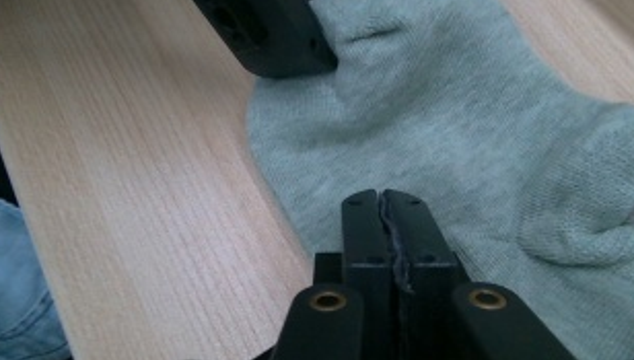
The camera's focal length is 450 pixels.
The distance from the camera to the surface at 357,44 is 111 mm.
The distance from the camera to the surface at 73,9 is 160 mm.
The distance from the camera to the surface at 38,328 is 210 mm.
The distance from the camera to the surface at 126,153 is 136 mm.
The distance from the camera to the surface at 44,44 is 157 mm.
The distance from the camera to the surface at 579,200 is 98 mm.
